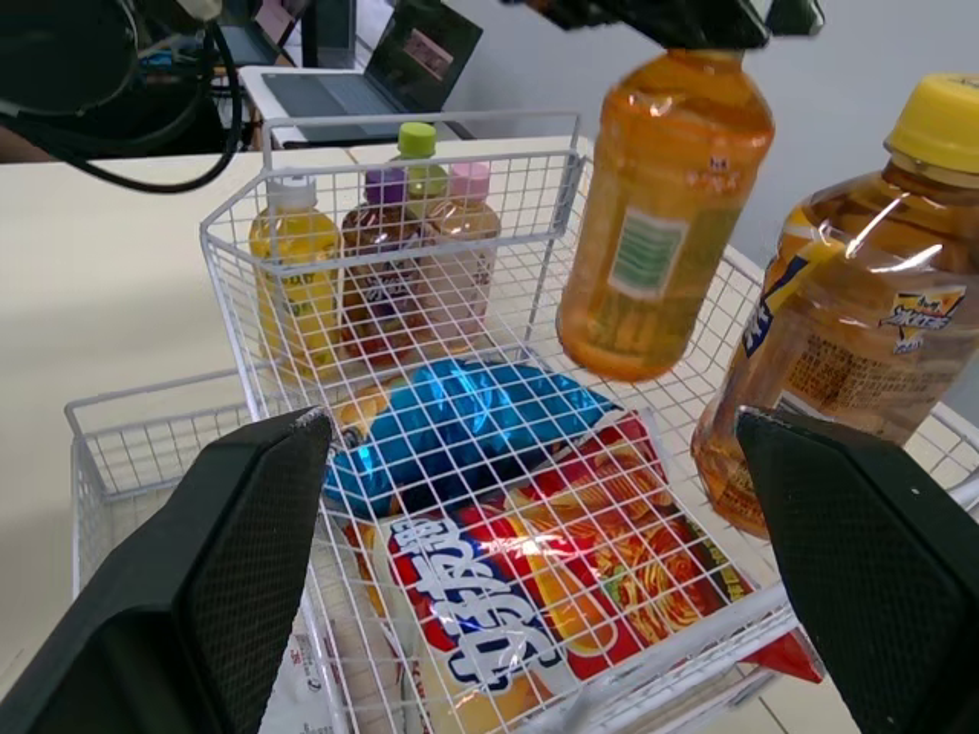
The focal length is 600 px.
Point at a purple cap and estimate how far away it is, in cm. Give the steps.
Location: (386, 187)
Edges: (366, 186), (406, 186)
Apparent size = 406 - 366 = 40 px
Real size ≈ 2.5 cm
Depth = focal length * real size / apparent size = 600 * 2.5 / 40 = 37.5 cm
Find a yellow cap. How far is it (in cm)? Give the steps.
Location: (936, 130)
Edges: (932, 75), (932, 164)
Apparent size = 164 - 75 = 89 px
Real size ≈ 2.7 cm
Depth = focal length * real size / apparent size = 600 * 2.7 / 89 = 18.2 cm
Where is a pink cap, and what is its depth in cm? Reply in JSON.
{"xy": [467, 176], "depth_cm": 39.7}
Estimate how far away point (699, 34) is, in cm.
19.7
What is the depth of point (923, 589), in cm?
6.1
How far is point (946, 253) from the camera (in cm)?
17.5
